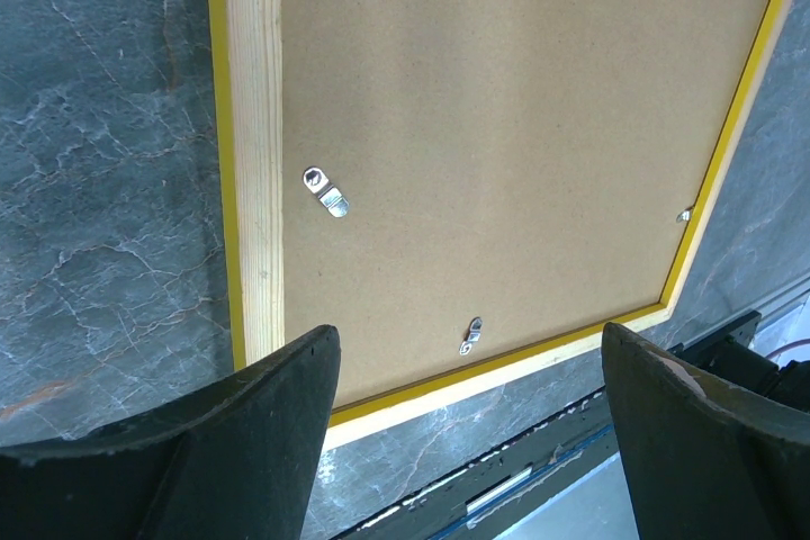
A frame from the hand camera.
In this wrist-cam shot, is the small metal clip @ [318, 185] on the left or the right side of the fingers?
left

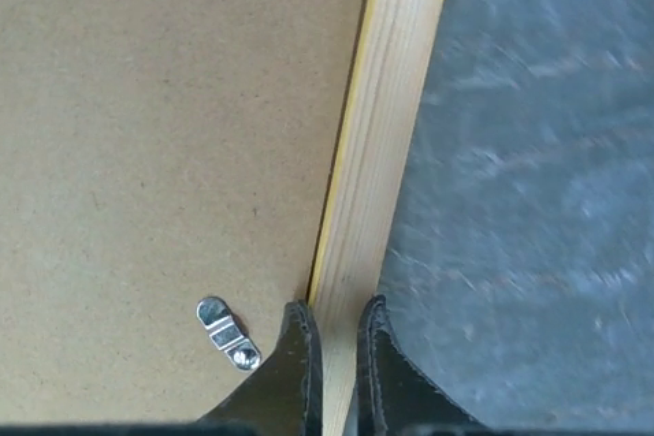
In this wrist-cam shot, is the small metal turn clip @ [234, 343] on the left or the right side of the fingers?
left

